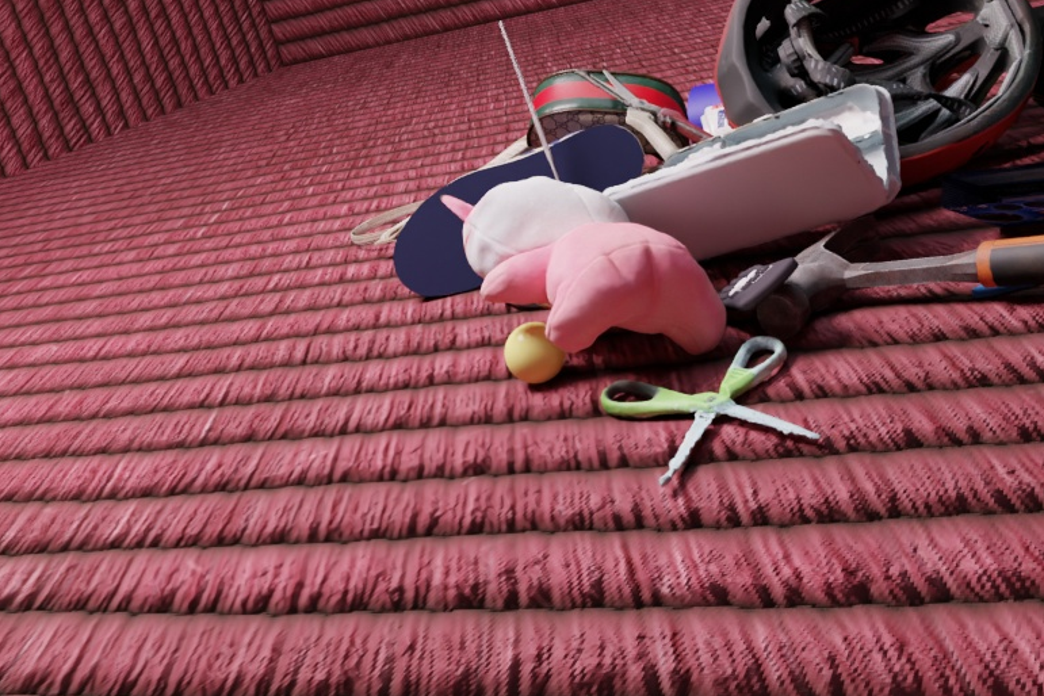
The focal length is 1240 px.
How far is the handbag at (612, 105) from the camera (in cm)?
119.7
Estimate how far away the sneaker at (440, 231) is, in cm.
110.6
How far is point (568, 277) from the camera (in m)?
0.792
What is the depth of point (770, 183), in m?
0.828
